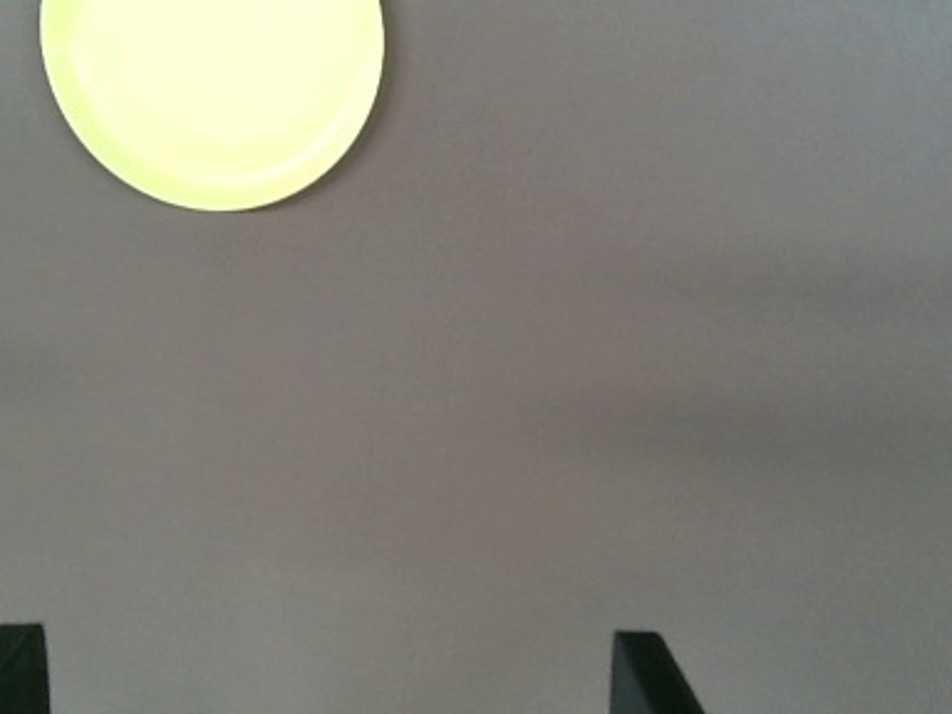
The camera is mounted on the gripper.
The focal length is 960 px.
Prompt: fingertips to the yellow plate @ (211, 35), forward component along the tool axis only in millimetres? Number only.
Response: 385

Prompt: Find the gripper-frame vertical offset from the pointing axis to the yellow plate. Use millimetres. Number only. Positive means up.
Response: 165

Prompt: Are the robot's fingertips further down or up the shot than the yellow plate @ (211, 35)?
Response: down

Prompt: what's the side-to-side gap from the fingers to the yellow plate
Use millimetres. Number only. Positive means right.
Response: -91

